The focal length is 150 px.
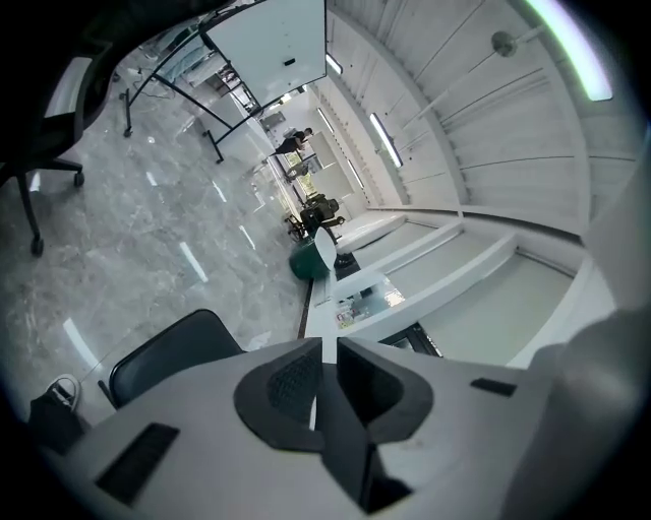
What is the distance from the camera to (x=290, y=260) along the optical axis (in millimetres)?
2367

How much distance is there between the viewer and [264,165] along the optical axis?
3327 millimetres

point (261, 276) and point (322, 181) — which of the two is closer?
point (261, 276)

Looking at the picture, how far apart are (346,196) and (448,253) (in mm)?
3677

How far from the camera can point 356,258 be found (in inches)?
126.52

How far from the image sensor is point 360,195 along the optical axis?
4.616 meters

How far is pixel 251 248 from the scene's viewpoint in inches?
61.54

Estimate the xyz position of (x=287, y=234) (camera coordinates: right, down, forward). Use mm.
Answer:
(-808, -519, 2936)

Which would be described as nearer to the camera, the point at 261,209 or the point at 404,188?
the point at 261,209

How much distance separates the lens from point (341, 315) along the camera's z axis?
1.570 m

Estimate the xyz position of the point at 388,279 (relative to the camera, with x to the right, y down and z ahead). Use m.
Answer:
(0.771, 0.252, 1.908)

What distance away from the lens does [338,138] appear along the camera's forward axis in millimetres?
4071

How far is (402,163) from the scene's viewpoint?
2505mm

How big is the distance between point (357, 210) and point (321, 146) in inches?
91.10

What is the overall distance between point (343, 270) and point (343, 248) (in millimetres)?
830

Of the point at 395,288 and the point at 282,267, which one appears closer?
the point at 395,288

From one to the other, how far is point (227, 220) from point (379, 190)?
4552 mm

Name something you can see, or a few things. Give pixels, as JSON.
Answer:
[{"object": "chair", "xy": [167, 349]}]
